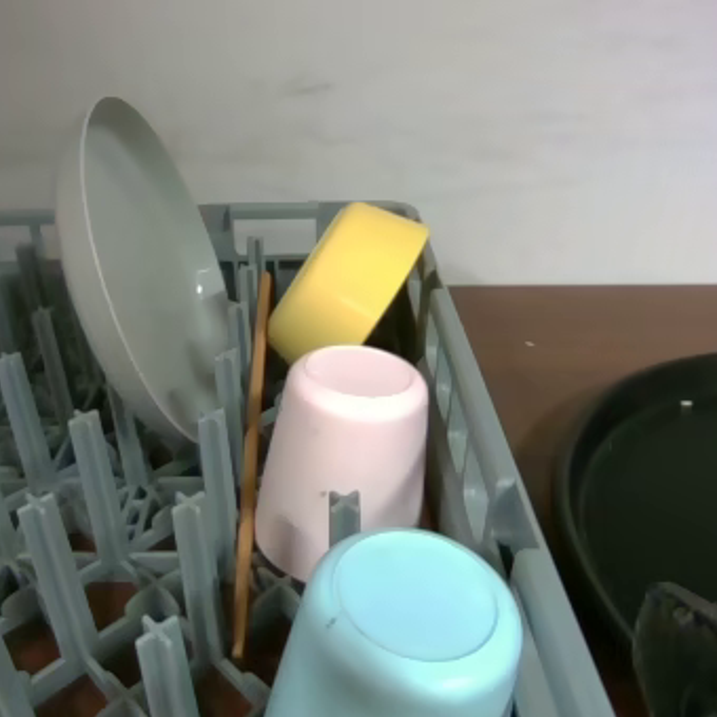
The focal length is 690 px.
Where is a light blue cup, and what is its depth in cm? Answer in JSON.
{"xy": [399, 665], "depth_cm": 16.3}
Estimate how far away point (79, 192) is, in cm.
27.9
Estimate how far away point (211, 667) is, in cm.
26.6
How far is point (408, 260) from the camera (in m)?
0.355
